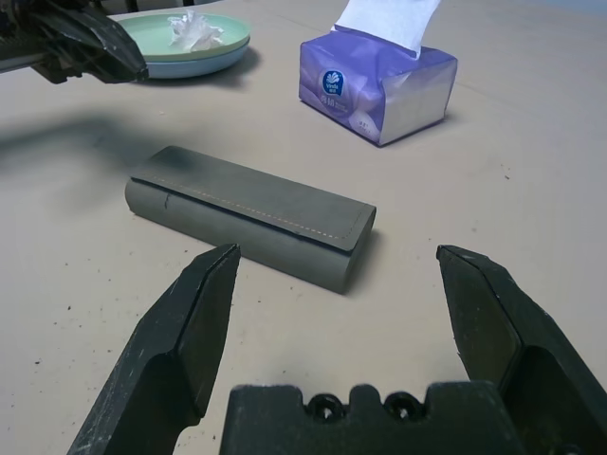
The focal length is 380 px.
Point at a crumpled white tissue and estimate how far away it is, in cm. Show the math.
Position in the image: (194, 28)
Edge pixels: (173, 33), (219, 28)
Size in pixels = sqrt((219 - 173)^2 + (33 - 28)^2) = 46 px
True size: about 4.9 cm
Distance from the camera = focal length * true size / size in pixels = 380 * 4.9 / 46 = 40.5 cm
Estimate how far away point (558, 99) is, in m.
0.44
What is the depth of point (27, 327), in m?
0.18
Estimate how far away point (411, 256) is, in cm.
23.1
